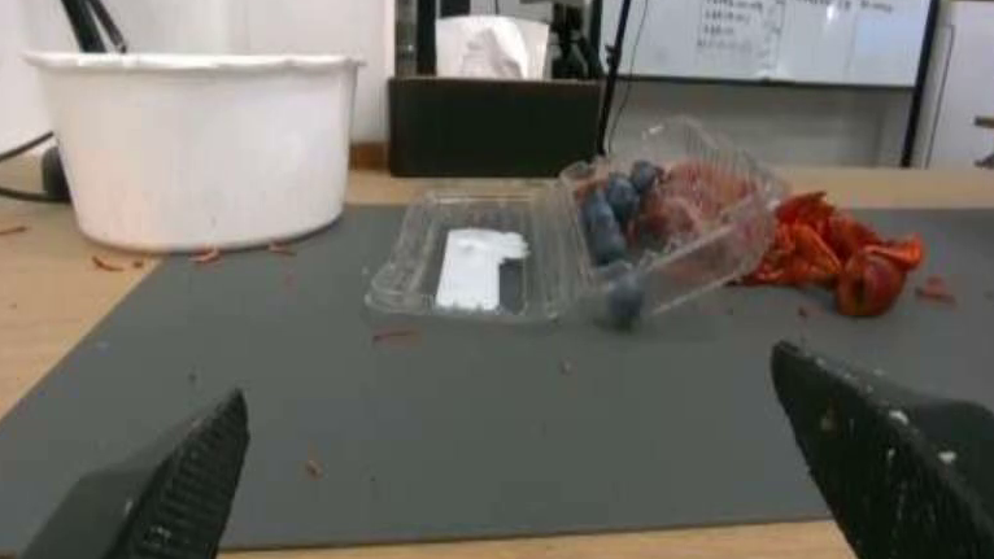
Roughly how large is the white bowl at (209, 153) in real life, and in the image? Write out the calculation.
True span ≈ 18.5 cm
Edges: (61, 151), (348, 155)
Span in the image = √((348 - 61)² + (155 - 151)²) = 287 px
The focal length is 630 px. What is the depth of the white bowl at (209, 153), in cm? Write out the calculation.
Distance from the camera = focal length × true span / span in the image = 630 × 18.5 / 287 = 40.6 cm
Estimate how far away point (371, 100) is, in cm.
72.3
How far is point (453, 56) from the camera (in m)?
0.70
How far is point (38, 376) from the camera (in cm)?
26.2
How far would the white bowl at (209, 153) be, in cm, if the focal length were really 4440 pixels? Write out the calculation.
Distance from the camera = focal length × true span / span in the image = 4440 × 18.5 / 287 = 286.2 cm
